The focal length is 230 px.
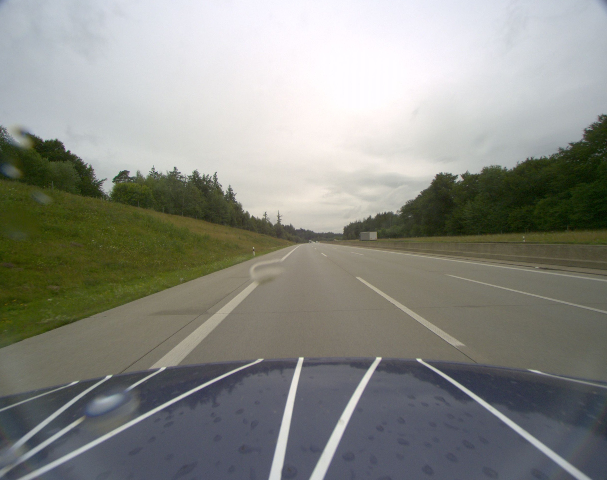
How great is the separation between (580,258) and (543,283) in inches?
155

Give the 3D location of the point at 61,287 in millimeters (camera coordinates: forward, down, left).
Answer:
(8335, 1772, 8921)

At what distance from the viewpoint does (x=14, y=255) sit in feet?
30.3

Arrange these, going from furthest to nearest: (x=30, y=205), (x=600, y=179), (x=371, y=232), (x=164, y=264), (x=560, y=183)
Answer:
(x=371, y=232) > (x=560, y=183) > (x=600, y=179) > (x=30, y=205) > (x=164, y=264)

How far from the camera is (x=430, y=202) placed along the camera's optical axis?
8008 cm

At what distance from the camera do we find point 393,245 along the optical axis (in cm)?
2941

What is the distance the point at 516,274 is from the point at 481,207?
61.0 metres

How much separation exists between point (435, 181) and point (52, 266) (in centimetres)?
9192

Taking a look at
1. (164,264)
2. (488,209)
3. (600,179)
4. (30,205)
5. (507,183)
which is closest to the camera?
(164,264)

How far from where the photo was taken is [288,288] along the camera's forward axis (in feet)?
26.7

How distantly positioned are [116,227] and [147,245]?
4.24 metres

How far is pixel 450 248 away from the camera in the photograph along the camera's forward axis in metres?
17.9

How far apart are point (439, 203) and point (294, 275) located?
84.2 metres

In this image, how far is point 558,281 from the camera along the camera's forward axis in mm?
7962

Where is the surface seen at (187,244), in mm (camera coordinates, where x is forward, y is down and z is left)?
(22778, 500, 11620)

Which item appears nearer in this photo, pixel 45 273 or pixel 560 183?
pixel 45 273

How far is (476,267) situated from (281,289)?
10.3m

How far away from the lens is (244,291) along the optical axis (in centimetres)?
773

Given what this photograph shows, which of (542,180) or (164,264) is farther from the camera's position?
(542,180)

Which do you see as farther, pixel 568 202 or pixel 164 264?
pixel 568 202

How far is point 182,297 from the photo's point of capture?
7.24 metres

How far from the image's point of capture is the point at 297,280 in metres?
9.42

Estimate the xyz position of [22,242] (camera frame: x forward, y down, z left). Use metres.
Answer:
(10.47, 0.14, 12.97)
